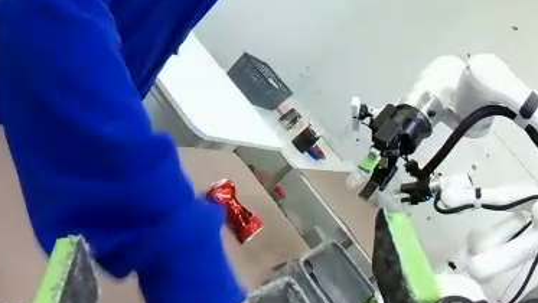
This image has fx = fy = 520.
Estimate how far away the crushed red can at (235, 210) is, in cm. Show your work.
Physical size ≈ 11.8 cm
Endpoints: (216, 184), (253, 235)
Size in pixels = √((253 − 216)² + (235 − 184)²) = 63 px
Depth = focal length × physical size ÷ size in pixels = 520 × 11.8 ÷ 63 = 97.4 cm
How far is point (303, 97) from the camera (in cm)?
387.7
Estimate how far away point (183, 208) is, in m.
0.388
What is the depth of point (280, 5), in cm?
334.4
